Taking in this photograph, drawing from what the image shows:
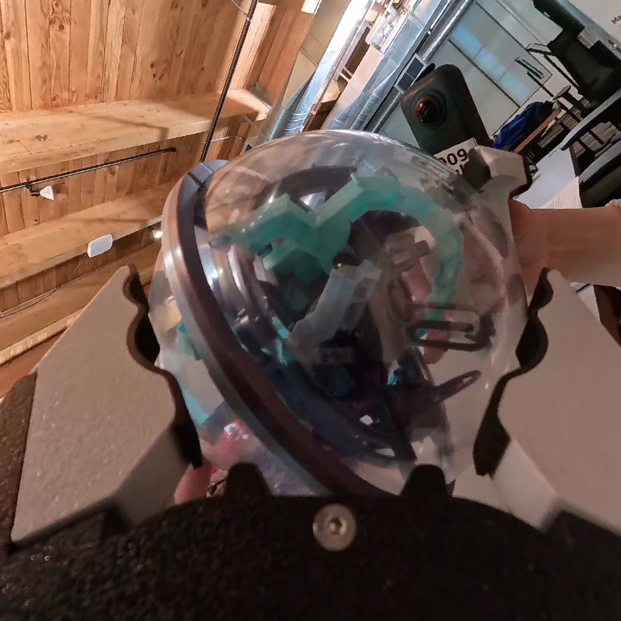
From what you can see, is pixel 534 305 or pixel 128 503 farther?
pixel 534 305

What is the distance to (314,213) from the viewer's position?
0.375ft

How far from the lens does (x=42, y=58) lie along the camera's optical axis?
237.4 centimetres

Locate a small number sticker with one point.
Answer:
(453, 156)

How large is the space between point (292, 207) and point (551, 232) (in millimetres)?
192

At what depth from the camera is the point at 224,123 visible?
3.758 m

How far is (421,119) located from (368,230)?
18.1cm

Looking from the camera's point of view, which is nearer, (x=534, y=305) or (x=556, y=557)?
(x=556, y=557)

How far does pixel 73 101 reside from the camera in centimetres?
276.4

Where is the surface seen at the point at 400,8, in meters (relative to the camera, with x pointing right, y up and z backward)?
(1.275, 4.207, -4.475)

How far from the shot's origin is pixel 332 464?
0.308ft

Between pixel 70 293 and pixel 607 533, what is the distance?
17.748 ft

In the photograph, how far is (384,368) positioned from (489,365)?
3.7 cm

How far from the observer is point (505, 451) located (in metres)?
0.065

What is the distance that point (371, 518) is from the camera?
5.3cm

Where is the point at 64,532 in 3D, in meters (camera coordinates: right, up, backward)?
(-0.037, -0.033, -0.059)

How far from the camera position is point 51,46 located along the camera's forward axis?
2346 mm
